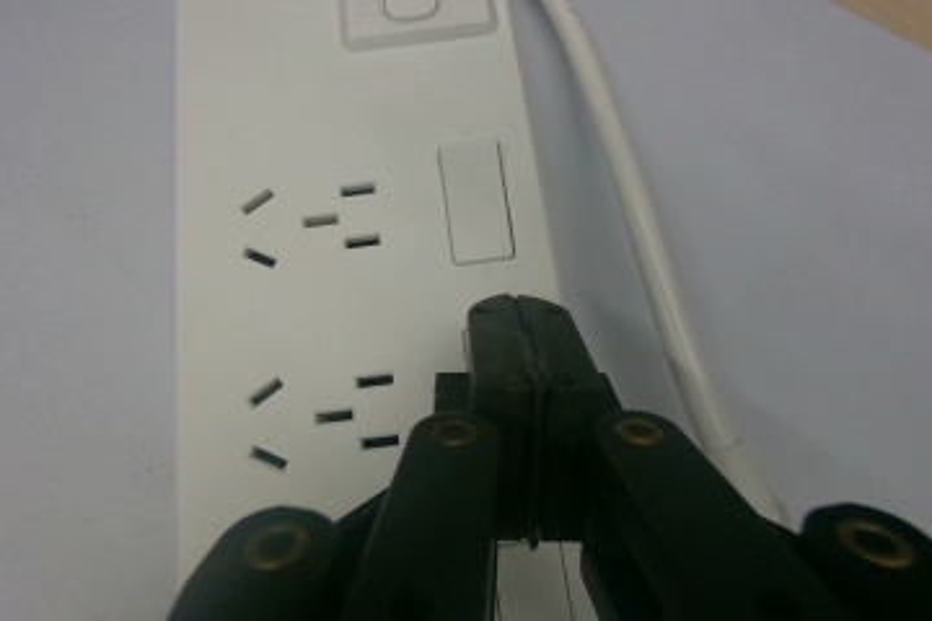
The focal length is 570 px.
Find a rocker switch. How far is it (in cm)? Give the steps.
Location: (475, 203)
Edge pixels: (447, 206), (506, 197)
Size in pixels = sqrt((506 - 447)**2 + (206 - 197)**2) = 60 px
Real size ~ 1.3 cm
Depth = focal length * real size / size in pixels = 570 * 1.3 / 60 = 12.3 cm
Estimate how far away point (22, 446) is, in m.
0.142
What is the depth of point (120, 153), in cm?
16.3
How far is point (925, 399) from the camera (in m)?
0.134
